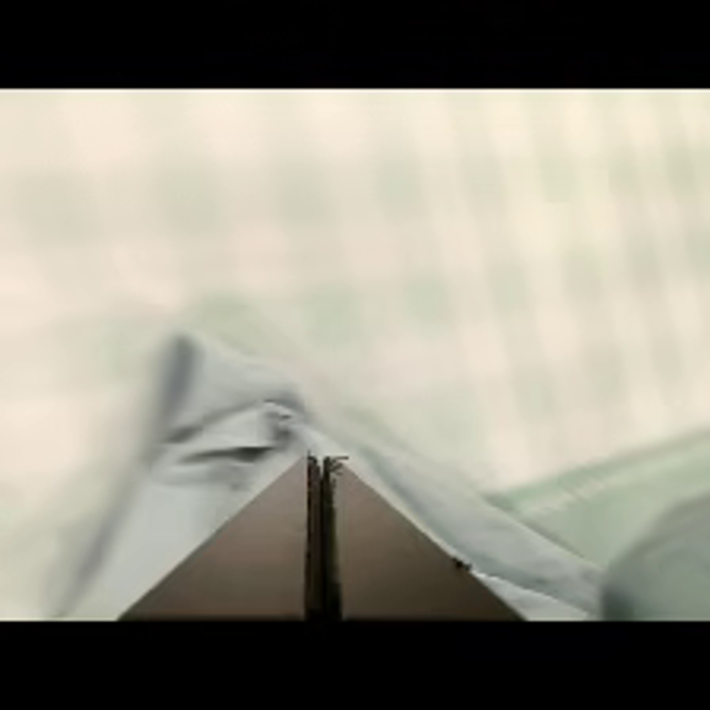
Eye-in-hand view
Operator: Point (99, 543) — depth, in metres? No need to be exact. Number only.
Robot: 0.41
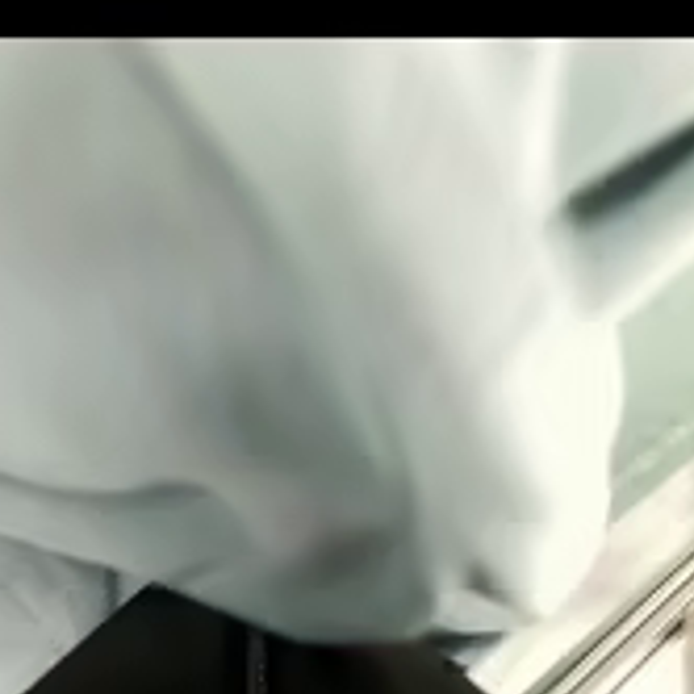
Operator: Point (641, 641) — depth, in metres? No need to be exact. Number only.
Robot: 0.46
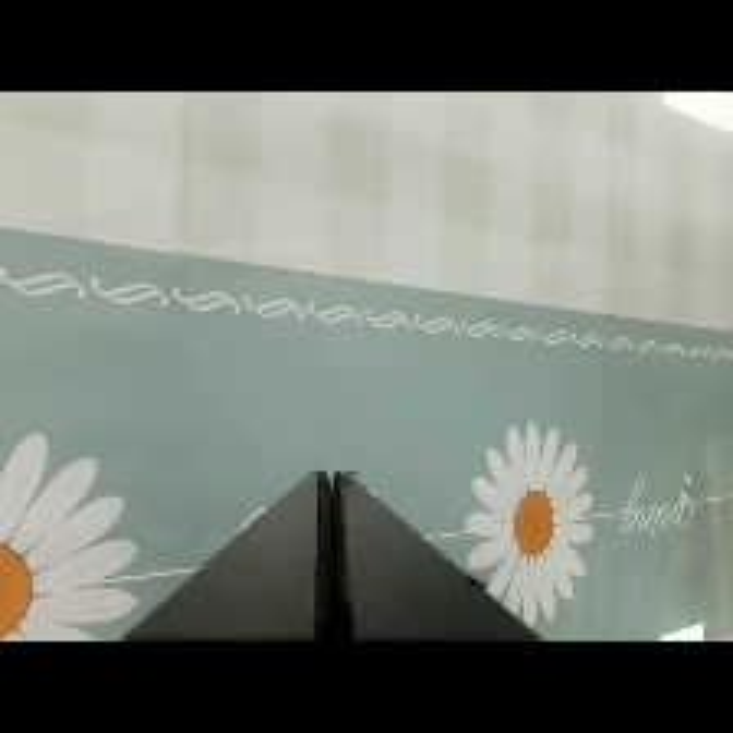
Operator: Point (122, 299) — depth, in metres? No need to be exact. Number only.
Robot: 0.31
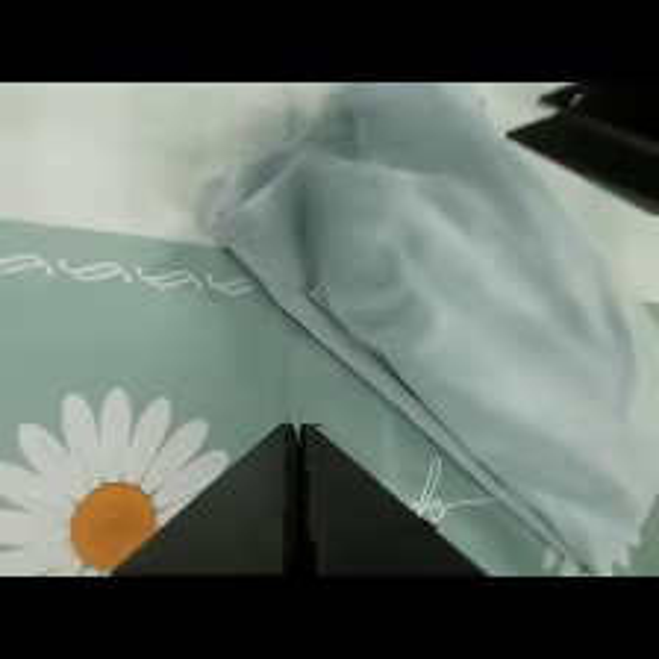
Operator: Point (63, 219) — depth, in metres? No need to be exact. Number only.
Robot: 0.31
